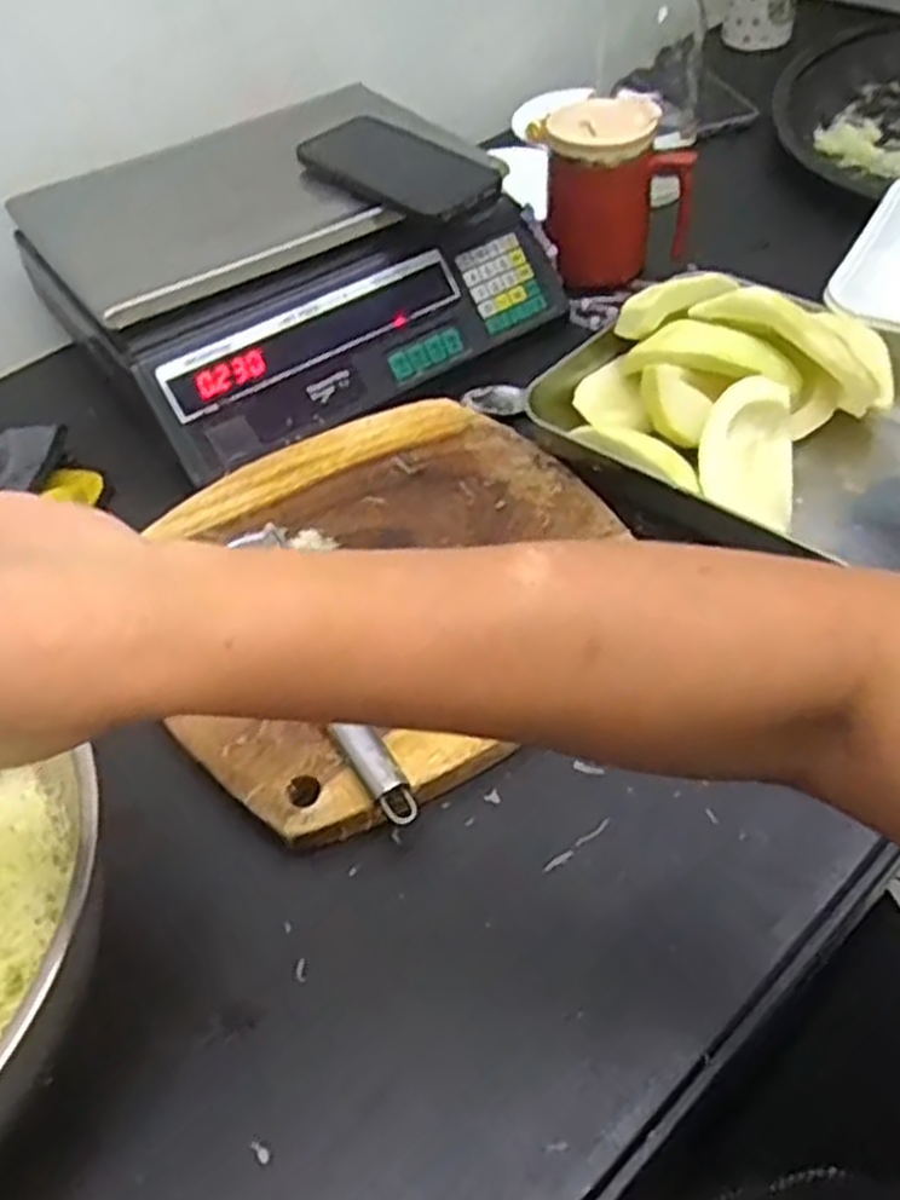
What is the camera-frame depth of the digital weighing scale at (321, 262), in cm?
72.3
